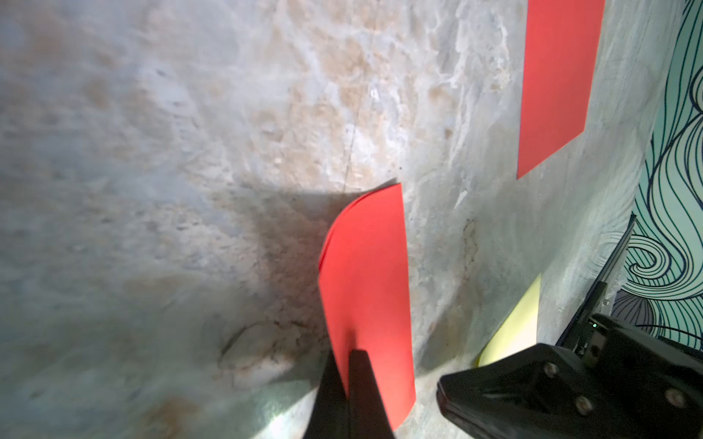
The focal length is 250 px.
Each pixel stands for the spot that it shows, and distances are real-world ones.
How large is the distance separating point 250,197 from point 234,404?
0.062m

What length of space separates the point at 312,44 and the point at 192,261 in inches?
2.47

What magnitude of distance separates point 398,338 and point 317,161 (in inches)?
3.56

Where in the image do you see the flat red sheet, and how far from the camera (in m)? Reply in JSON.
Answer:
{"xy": [554, 83], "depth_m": 0.160}

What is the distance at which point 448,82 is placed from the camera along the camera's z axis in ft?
0.336

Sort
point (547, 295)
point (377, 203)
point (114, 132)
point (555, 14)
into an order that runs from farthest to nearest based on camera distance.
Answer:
1. point (547, 295)
2. point (555, 14)
3. point (377, 203)
4. point (114, 132)

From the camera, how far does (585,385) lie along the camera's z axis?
122 mm

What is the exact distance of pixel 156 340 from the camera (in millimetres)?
61

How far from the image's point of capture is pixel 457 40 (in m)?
0.100

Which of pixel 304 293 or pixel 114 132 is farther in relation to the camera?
pixel 304 293

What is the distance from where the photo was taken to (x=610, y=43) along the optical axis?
202 mm

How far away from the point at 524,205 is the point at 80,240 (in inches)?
8.65

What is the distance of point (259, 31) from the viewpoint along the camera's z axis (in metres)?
0.060

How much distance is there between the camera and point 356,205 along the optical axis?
86 mm

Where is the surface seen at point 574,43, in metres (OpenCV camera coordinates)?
(0.151, -0.112, 0.164)

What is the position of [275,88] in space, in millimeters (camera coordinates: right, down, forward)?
(-19, -33, 65)

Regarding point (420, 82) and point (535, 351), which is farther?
point (535, 351)

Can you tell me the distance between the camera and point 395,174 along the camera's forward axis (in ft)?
0.317
